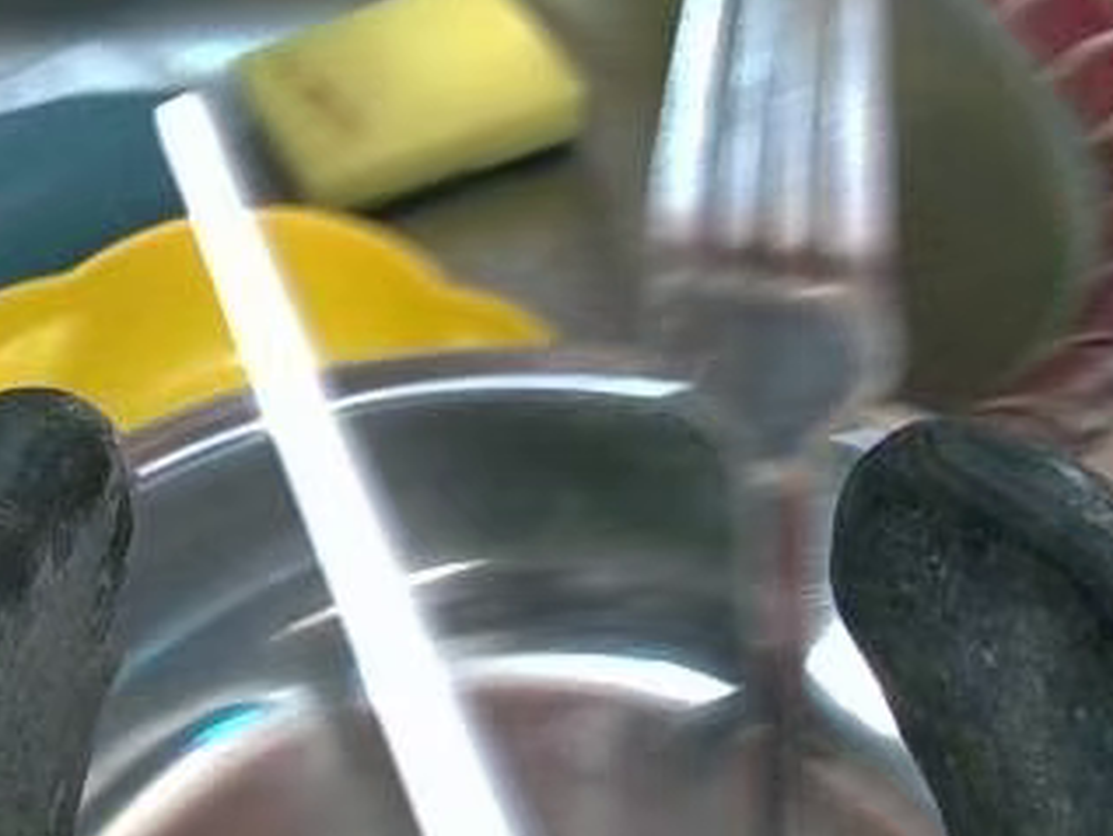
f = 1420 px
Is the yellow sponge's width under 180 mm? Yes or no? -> Yes.
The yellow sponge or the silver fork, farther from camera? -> The yellow sponge.
